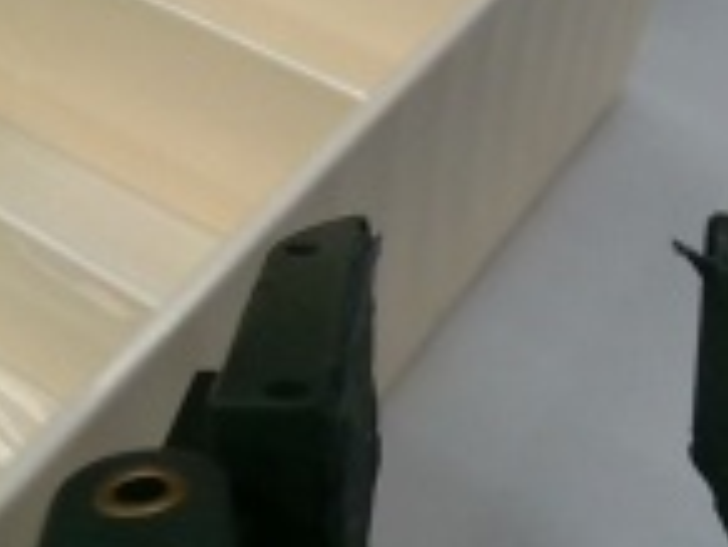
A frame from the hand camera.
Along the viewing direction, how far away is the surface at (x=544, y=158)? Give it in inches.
around 9.2in
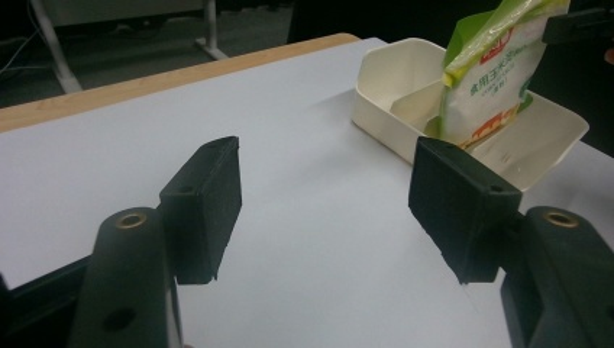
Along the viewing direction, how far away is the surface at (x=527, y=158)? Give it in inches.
around 15.2in
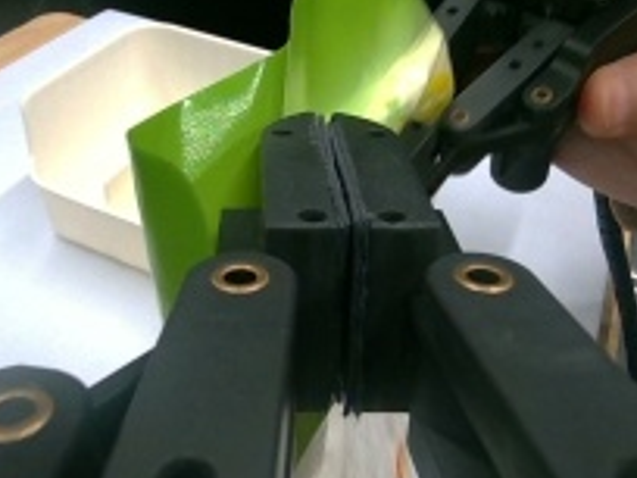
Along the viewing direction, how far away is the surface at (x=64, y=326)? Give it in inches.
around 14.6in
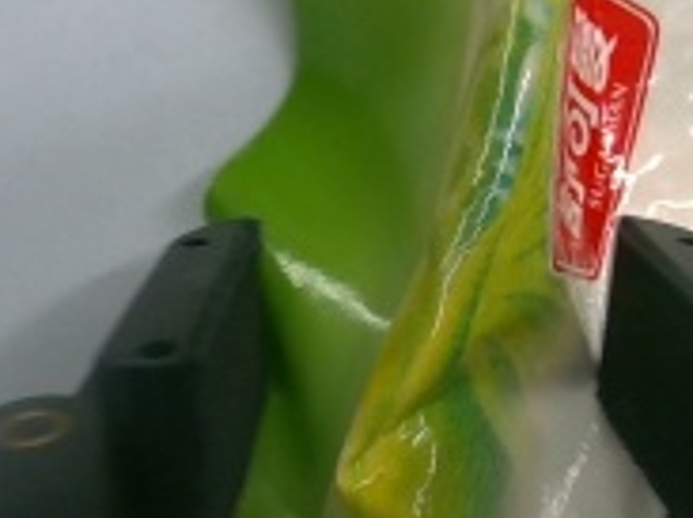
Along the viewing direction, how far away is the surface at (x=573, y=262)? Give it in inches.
around 3.8in
